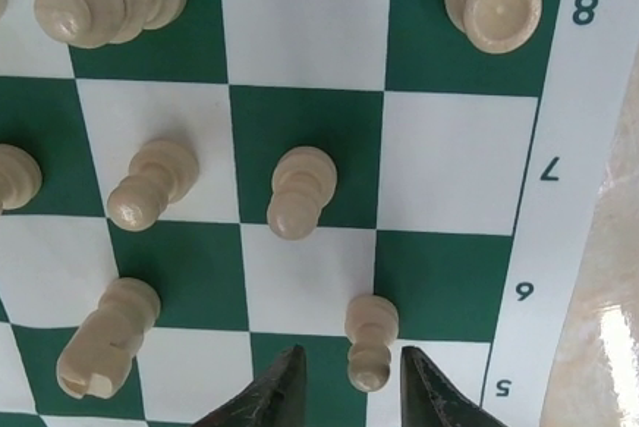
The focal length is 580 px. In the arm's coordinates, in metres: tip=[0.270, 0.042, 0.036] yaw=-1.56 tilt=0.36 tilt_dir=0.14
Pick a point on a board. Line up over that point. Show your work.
Board: at (314, 37)
Where the gripper would land: (353, 354)
Error right in the image ≈ -0.010 m
Error up in the image ≈ 0.075 m
Image right, in the arm's axes = (cos(yaw), sin(yaw)) = (cos(-1.56), sin(-1.56)) = (0.011, -1.000)
Image up, in the arm's axes = (-sin(yaw), cos(yaw)) = (1.000, 0.011)
Move = error right × image right + error up × image up = -0.010 × (0.011, -1.000) + 0.075 × (1.000, 0.011) = (0.075, 0.011) m
Goal = tip + move = (0.270, 0.042) + (0.075, 0.011) = (0.345, 0.053) m
Length of the move = √(0.075² + 0.011²) = 0.076 m
Already lined up (within 0.02 m)? 0.076 ≥ 0.02, so no
